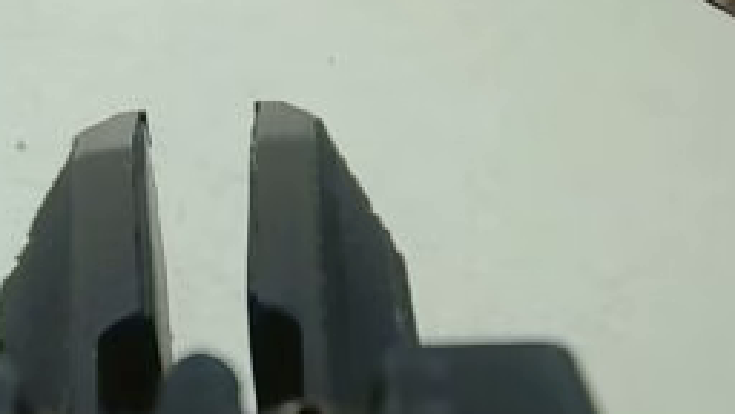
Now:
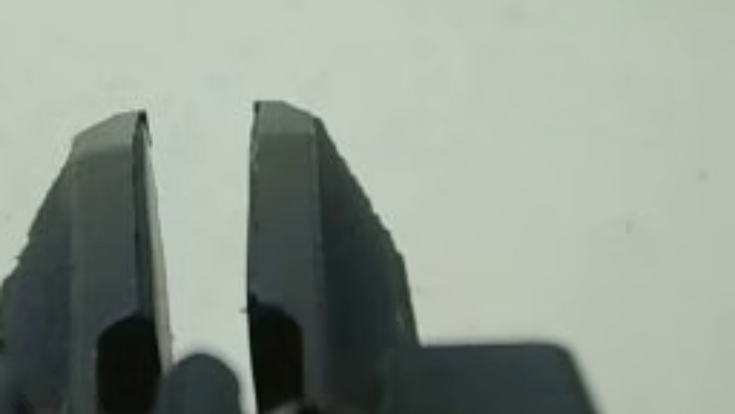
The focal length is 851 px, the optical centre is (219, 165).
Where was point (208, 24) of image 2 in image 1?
[507, 204]
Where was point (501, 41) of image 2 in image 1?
out of view
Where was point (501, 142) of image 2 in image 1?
out of view
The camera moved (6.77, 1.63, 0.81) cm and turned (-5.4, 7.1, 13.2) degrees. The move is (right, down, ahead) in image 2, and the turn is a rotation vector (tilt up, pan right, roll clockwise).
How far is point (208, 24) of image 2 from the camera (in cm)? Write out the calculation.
Same point in image 1: (507, 204)
Lens distortion: small
With the camera's turn undone = (507, 204) rotated by (5.4, -7.1, -13.2) degrees = (387, 71)
Parallax in x = 387 − 208 = 179 px
Pixels from centre = 387 − 219 = 168 px
Depth = (focal length × move right − pixels from centre × move ahead) / parallax = (851 × 6.77 − 168 × 0.81) / 179 = (5761.27 − 136.08) / 179 = 5625.19 / 179 = 31.4 cm
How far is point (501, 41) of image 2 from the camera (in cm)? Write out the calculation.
Same point in image 1: out of view, so can't triangulate
Depth by eye ≈ 34.8 cm
